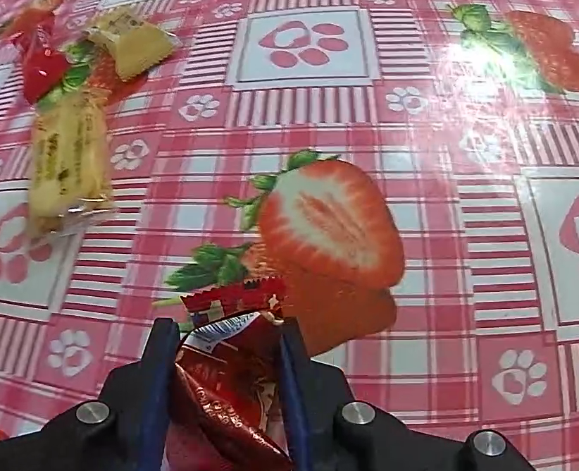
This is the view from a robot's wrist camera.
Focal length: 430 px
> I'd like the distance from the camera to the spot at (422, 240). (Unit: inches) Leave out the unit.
5.9
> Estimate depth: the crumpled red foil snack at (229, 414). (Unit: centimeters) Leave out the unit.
9.7
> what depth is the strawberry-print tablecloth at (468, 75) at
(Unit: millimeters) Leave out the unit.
188
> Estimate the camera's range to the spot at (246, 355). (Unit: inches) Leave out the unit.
4.1
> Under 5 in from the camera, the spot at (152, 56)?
Nope.
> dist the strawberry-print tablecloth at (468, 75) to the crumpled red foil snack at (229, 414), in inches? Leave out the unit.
7.1
